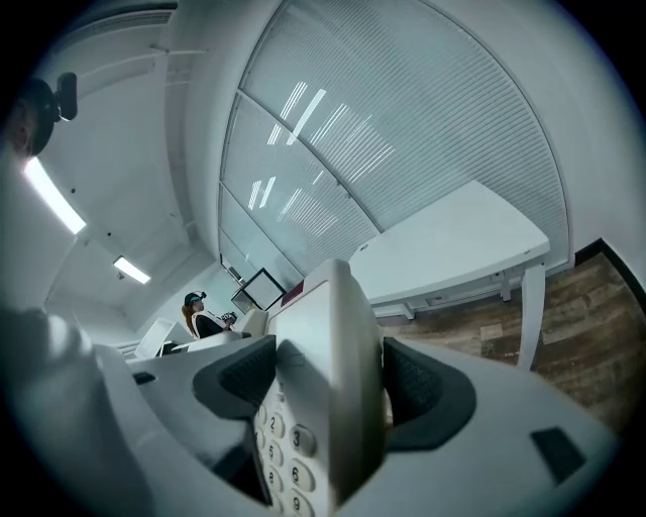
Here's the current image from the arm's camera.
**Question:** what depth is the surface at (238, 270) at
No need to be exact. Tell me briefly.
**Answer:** Looks like 316 cm.

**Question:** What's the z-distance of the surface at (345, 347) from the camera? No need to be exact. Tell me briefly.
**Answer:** Roughly 6 cm from the viewpoint.

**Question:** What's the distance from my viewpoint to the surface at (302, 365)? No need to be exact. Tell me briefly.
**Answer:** Roughly 7 cm.

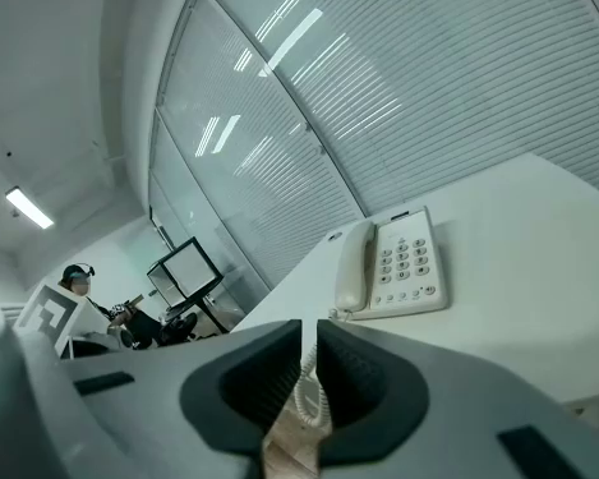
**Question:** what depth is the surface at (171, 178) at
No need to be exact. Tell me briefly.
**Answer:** Looks like 172 cm.

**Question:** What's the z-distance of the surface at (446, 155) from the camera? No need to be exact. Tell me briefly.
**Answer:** Roughly 45 cm from the viewpoint.

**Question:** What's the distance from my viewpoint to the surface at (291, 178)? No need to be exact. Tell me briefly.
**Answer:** Roughly 84 cm.

